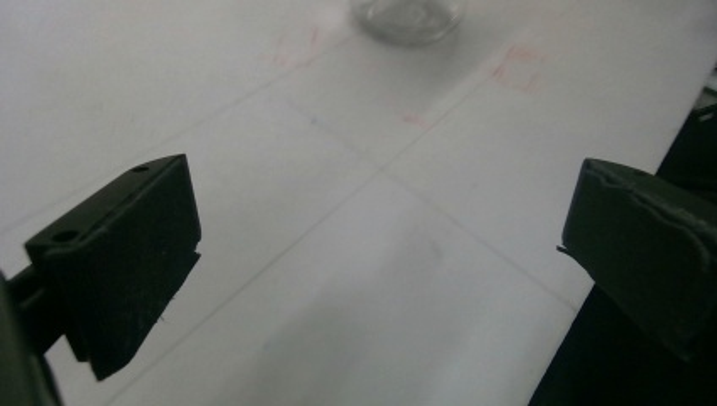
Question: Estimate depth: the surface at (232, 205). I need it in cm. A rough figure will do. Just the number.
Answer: 17

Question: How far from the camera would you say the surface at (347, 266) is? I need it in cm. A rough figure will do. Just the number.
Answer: 16

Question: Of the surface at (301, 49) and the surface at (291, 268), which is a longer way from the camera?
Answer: surface at (301, 49)

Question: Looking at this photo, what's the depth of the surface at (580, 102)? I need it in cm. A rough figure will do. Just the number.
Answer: 23

